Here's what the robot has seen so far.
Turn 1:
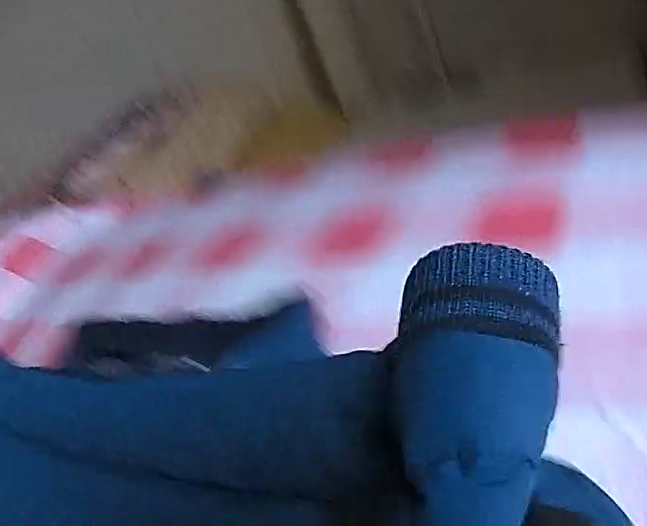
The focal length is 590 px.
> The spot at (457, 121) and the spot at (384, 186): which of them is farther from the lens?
the spot at (457, 121)
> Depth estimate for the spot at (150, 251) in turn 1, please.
48.9 centimetres
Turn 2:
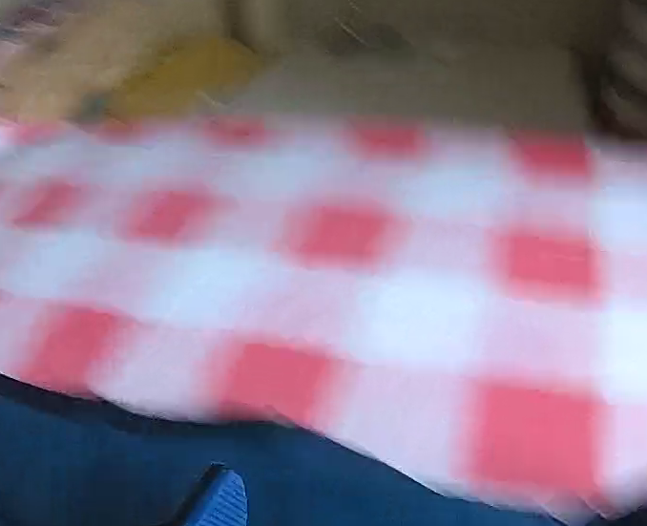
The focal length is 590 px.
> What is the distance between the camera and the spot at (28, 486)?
19.2 centimetres
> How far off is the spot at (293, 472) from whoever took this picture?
19.2 centimetres
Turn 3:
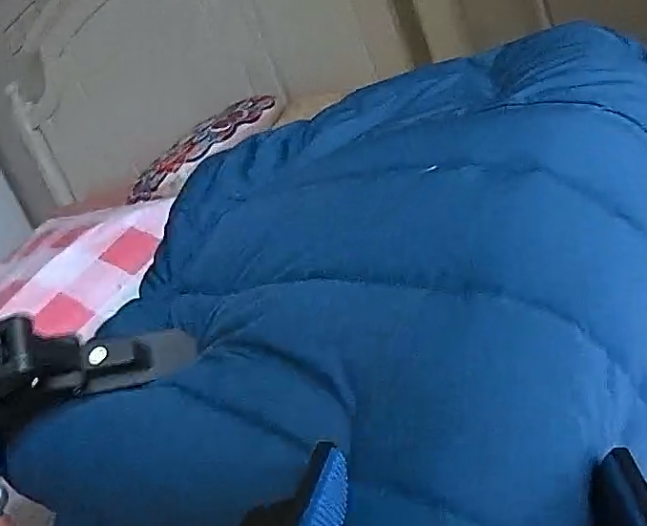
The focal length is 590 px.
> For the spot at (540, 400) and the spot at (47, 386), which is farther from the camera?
the spot at (47, 386)
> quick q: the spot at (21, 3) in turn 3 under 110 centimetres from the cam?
no
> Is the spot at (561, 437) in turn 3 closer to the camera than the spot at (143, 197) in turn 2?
yes
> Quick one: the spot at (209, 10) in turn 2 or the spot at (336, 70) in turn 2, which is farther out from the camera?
the spot at (209, 10) in turn 2
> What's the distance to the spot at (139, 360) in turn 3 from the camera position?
20.3 centimetres
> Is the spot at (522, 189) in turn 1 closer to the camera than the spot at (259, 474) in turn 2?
no
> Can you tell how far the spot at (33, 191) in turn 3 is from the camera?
208.3 centimetres
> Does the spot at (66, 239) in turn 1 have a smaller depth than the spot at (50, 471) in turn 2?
no
